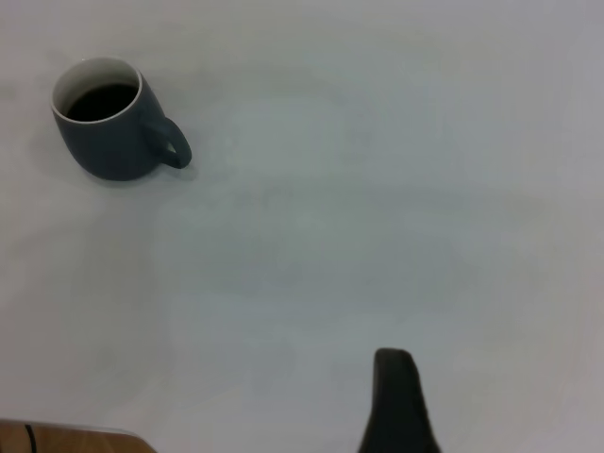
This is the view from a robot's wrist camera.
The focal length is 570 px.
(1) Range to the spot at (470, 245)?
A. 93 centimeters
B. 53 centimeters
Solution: B
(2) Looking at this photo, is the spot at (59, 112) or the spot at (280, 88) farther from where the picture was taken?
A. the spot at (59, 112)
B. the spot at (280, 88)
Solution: B
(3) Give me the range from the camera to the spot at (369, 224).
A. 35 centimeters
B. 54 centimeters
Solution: B
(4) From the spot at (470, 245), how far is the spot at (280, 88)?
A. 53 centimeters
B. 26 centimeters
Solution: B
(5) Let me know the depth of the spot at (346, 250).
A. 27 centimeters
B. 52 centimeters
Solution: B
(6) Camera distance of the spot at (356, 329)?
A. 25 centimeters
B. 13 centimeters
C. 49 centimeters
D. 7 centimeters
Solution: C
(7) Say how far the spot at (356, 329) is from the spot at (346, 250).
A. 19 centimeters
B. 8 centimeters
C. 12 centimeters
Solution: B
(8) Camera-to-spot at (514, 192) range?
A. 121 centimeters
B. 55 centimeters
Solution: B
